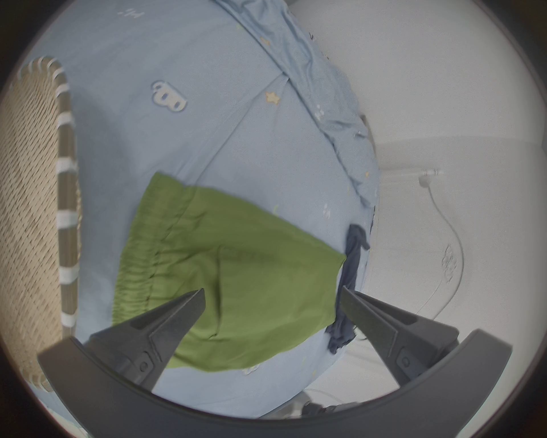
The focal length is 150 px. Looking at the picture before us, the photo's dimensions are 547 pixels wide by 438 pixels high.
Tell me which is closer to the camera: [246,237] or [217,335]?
[217,335]

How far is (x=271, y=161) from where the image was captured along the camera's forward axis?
0.240m

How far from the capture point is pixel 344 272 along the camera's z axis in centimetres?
49.2

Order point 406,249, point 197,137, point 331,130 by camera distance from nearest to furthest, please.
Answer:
point 197,137, point 331,130, point 406,249

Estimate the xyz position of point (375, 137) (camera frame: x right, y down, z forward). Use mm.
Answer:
(1072, -860, 1232)

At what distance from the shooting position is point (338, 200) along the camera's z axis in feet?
1.515

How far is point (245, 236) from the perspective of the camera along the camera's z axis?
0.607 feet

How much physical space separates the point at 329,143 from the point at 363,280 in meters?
0.859

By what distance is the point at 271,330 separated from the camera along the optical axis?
0.198m

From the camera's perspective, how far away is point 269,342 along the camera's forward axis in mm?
190

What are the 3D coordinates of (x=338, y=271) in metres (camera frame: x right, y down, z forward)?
(0.206, 0.167, 0.430)

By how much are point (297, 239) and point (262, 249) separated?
8.2cm

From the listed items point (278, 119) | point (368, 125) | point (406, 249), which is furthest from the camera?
point (368, 125)

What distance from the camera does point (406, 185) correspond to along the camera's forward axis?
0.887 meters

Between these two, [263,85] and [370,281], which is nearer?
[263,85]

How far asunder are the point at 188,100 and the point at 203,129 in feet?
0.146

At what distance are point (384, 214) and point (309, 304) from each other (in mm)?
1019

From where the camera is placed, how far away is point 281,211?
0.261 m

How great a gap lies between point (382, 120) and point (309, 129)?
4.519 feet

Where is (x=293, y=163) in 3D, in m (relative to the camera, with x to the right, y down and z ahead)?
(0.041, -0.112, 0.285)

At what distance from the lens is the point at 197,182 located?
0.156 meters

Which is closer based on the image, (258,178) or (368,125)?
(258,178)

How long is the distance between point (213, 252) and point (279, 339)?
0.187 m
